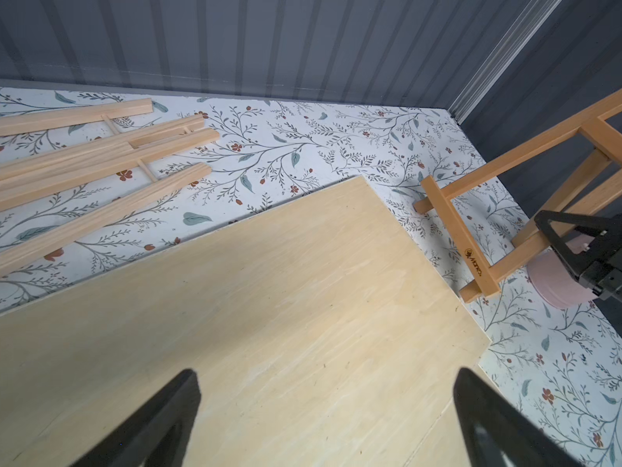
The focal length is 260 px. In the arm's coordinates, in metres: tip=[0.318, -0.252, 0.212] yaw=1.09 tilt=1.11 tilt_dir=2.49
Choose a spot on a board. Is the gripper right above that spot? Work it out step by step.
Board: pixel (323, 331)
Spot straight below the gripper: (260, 410)
Error right in the image ≈ 0.060 m
Error up in the image ≈ 0.072 m
Image right, in the arm's axes = (cos(yaw), sin(yaw)) = (cos(1.09), sin(1.09)) = (0.462, 0.887)
Image up, in the arm's axes = (-sin(yaw), cos(yaw)) = (-0.887, 0.462)
Move = error right × image right + error up × image up = 0.060 × (0.462, 0.887) + 0.072 × (-0.887, 0.462) = (-0.036, 0.086) m
New position = tip + move = (0.318, -0.252) + (-0.036, 0.086) = (0.282, -0.166) m
Length of the move = √((-0.036)² + 0.086²) = 0.093 m
Lined up (within 0.02 m)? 0.093 ≥ 0.02, so no
